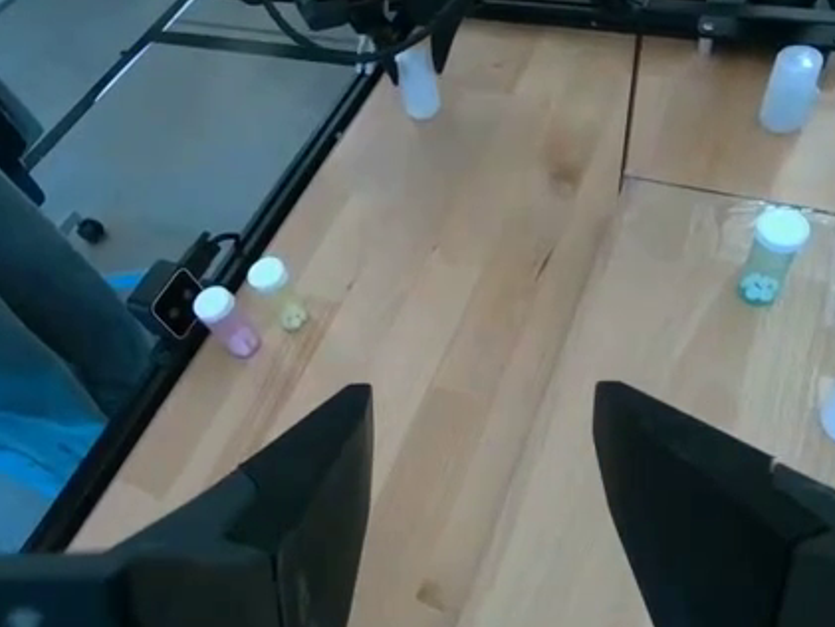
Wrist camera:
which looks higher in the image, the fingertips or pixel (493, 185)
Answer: Pixel (493, 185)
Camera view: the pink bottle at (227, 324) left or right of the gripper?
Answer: Left
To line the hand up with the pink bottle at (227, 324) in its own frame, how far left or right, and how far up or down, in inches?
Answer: Left 6 inches and down 5 inches
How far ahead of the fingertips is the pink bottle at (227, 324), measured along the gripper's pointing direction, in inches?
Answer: 13 inches
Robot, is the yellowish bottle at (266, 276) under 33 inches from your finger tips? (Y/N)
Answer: Y
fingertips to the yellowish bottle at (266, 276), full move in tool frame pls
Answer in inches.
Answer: Left 5 inches, down 3 inches and forward 13 inches
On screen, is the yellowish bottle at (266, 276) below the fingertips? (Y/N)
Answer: N
